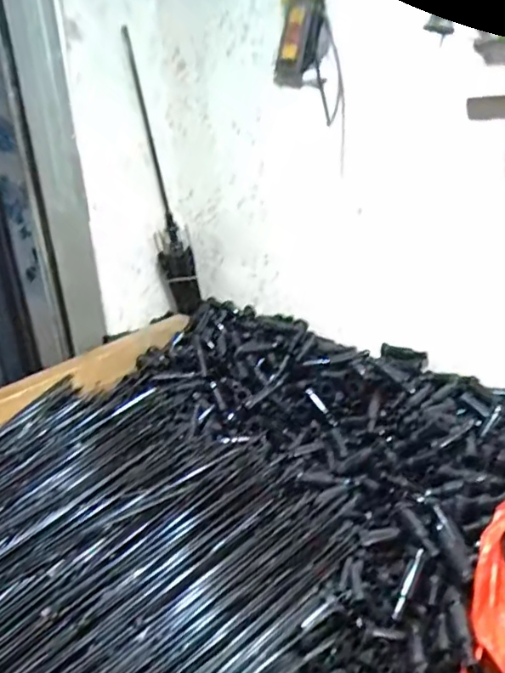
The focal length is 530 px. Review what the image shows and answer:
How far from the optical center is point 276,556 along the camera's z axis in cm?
52.6

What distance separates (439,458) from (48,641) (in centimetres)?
44.9

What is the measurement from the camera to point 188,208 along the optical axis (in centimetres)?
91.4

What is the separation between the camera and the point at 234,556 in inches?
20.78

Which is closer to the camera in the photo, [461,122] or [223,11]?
[461,122]

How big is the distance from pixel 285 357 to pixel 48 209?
410 millimetres

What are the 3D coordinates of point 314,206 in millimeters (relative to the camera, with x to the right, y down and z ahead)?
(96, -199, 812)

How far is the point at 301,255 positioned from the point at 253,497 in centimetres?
42.4

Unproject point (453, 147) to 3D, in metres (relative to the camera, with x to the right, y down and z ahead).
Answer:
(0.249, -0.235, 0.655)

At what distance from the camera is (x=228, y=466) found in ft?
2.04

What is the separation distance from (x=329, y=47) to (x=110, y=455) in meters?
0.59

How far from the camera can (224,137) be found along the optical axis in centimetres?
82.3

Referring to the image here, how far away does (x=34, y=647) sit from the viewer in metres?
0.45

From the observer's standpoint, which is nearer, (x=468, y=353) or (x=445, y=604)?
(x=445, y=604)

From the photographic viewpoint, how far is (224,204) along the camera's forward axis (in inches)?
34.39

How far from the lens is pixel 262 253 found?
2.965ft

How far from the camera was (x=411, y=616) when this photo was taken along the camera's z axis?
0.49m

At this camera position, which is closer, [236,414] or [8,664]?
[8,664]

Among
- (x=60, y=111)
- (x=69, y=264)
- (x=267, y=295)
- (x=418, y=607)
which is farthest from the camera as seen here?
(x=267, y=295)

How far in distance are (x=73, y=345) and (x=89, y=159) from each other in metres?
0.29

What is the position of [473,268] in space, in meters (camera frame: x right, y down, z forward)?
(0.293, -0.091, 0.703)

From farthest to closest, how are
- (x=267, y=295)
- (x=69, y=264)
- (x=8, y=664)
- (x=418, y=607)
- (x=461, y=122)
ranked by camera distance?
(x=267, y=295) → (x=69, y=264) → (x=461, y=122) → (x=418, y=607) → (x=8, y=664)

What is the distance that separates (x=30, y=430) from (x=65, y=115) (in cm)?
42.7
